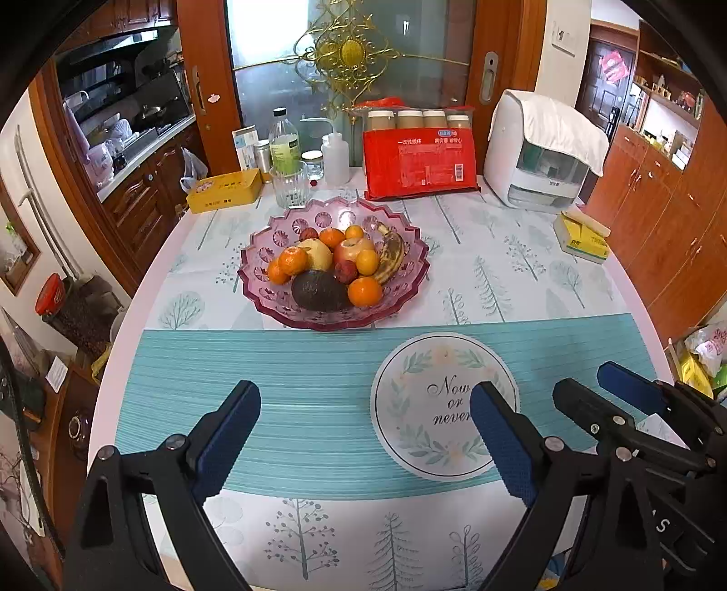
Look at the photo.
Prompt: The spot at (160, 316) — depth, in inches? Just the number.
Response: 16.0

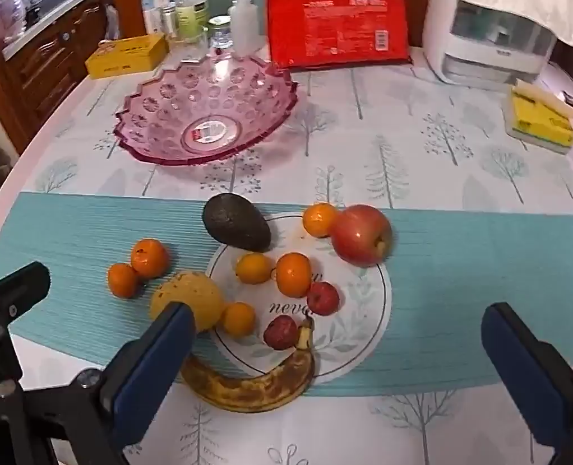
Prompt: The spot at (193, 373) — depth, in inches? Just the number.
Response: 11.5

